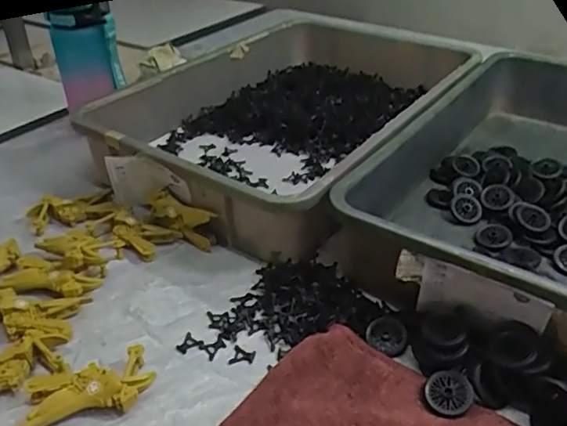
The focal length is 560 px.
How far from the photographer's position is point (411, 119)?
0.662m

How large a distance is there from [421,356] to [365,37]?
63.2 cm

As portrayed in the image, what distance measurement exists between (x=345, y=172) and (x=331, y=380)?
21.0 cm

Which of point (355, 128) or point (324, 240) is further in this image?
point (355, 128)

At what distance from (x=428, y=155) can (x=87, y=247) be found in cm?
43.0

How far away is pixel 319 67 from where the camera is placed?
1011 mm

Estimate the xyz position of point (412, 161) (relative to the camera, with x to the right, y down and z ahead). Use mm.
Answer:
(155, -62, 672)

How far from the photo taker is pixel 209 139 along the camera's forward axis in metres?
0.834

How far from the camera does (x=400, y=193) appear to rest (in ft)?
2.252

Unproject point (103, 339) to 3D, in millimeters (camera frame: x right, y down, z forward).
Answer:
(-170, 119, 526)

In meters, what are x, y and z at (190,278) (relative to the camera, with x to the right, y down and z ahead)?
(-0.099, 0.070, 0.593)

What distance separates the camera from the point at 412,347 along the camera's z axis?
48.9cm

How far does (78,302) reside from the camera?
551 millimetres

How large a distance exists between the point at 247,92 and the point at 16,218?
0.406 meters

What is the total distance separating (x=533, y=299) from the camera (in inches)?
17.39

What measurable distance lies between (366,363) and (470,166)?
340mm

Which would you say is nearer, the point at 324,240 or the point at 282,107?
the point at 324,240

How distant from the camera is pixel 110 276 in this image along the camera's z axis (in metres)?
0.600

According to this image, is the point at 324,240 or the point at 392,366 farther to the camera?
the point at 324,240

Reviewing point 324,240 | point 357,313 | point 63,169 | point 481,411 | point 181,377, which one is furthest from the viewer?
point 63,169

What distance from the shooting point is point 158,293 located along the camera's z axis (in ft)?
1.892

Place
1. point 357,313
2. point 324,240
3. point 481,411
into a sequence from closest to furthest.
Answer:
point 481,411 → point 357,313 → point 324,240

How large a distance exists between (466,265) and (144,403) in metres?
0.288
